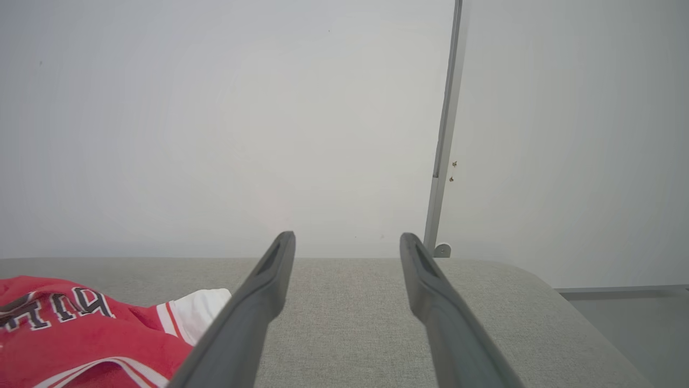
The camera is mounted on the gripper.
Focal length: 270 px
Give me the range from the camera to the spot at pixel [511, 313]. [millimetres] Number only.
345

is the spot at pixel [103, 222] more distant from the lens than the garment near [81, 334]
yes

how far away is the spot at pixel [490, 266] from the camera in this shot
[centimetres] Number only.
46.7

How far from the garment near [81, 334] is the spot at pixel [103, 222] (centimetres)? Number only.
46.8

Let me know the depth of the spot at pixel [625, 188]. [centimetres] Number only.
68.9

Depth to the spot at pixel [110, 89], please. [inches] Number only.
18.8

